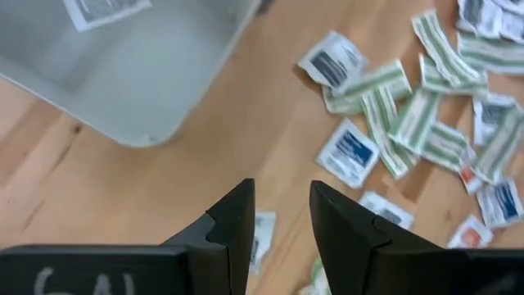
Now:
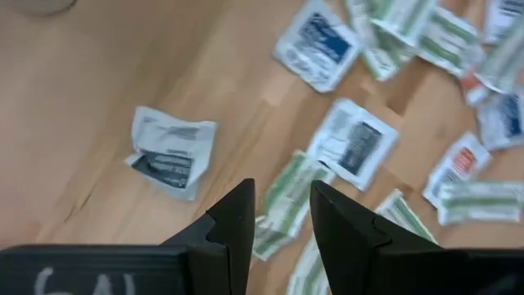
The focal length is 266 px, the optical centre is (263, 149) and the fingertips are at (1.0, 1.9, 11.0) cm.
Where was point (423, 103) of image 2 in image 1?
[432, 193]
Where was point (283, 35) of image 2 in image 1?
[324, 147]
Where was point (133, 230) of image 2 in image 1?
out of view
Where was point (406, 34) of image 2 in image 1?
[414, 145]
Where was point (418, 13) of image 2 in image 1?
[422, 129]
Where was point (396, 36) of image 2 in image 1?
[407, 146]
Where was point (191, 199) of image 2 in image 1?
[256, 273]
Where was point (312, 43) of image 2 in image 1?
[344, 151]
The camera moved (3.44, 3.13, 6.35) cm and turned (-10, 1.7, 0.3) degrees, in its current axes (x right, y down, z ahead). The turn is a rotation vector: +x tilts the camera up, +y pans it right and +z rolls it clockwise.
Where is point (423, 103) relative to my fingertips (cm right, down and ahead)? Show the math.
In image 1: (432, 193)
Lens distortion: small
With the camera's turn undone = (432, 193) rotated by (10, -1.7, -0.3) degrees = (419, 145)
Parallax in y = 145 - 103 = 42 px
Pixels from centre = 145 - 149 = -4 px
Depth = (focal length × move down - pixels from centre × move ahead) / parallax = (266 × 3.13 - (-4) × 6.35) / 42 = (832.58 - (-25.4)) / 42 = 857.98 / 42 = 20.4 cm
Right of the camera = (x - centre x) × depth / focal length = (423 - 263) × 20.4 / 266 = 12.3 cm
Down from the camera = (y - centre y) × depth / focal length = (103 - 149) × 20.4 / 266 = -3.5 cm
Offset = (right, down, depth) - fingertips = (12.3, -3.5, 20.4) - (1.0, 1.9, 11.0) = (11.3, -5.4, 9.4) cm
Between the fingers? no
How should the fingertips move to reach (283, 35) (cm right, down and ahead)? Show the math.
In image 1: (324, 147)
Lens distortion: small
With the camera's turn undone = (324, 147) rotated by (10, -1.7, -0.3) degrees = (317, 100)
Parallax in y = 100 - 35 = 65 px
Pixels from centre = 100 - 149 = -49 px
Depth = (focal length × move down - pixels from centre × move ahead) / parallax = (266 × 3.13 - (-49) × 6.35) / 65 = (832.58 - (-311.15)) / 65 = 1143.73 / 65 = 17.6 cm
Right of the camera = (x - centre x) × depth / focal length = (283 - 263) × 17.6 / 266 = 1.3 cm
Down from the camera = (y - centre y) × depth / focal length = (35 - 149) × 17.6 / 266 = -7.5 cm
Offset = (right, down, depth) - fingertips = (1.3, -7.5, 17.6) - (1.0, 1.9, 11.0) = (0.3, -9.4, 6.6) cm
Between the fingers? no
